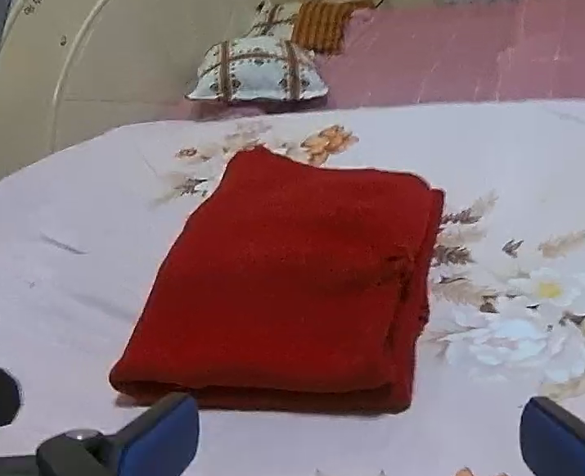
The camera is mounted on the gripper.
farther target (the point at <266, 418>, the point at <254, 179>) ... The point at <254, 179>
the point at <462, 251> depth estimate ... 49.0 cm
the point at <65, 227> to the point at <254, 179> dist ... 29.4 cm
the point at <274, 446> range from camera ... 37.6 cm
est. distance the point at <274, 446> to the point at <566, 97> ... 104.9 cm
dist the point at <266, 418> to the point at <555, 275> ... 23.7 cm
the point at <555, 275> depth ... 43.0 cm
